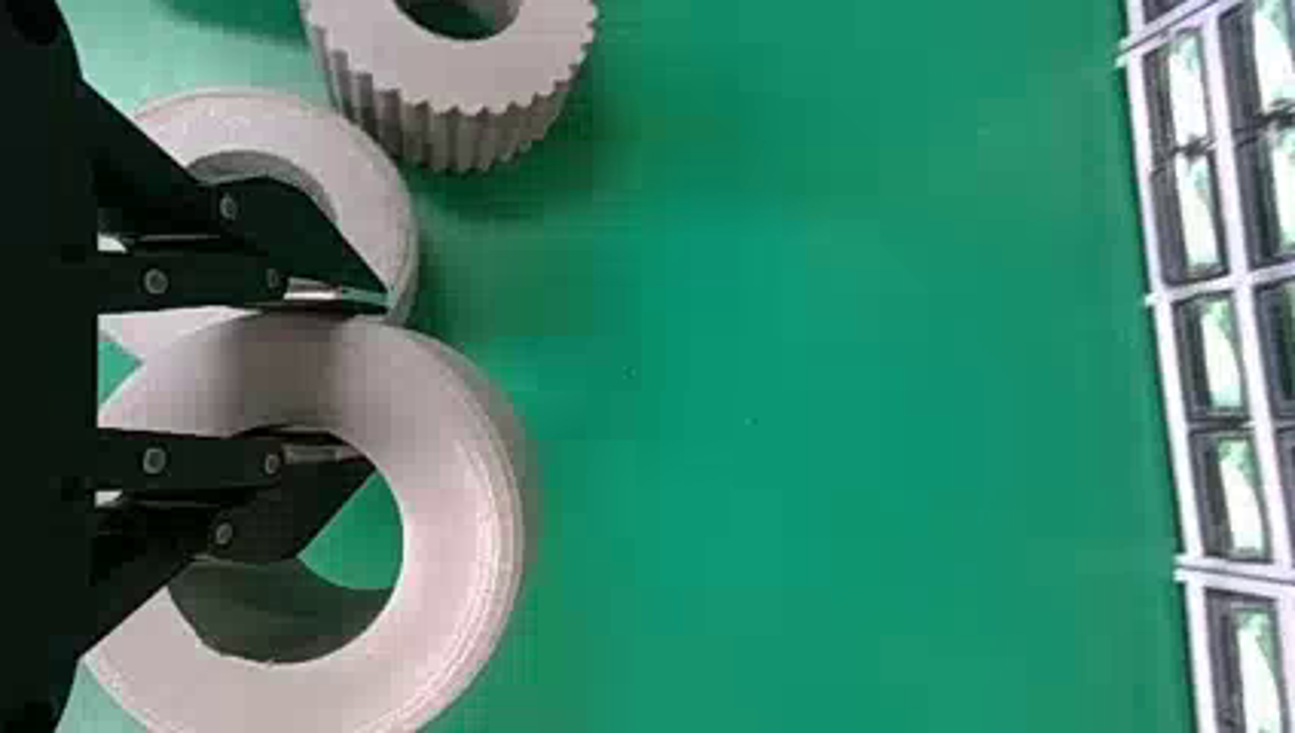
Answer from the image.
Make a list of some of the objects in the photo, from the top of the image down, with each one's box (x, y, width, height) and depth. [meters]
1. white gear: [302, 0, 297, 171], 0.226 m
2. gray metal grid rack: [1121, 0, 174, 733], 0.380 m

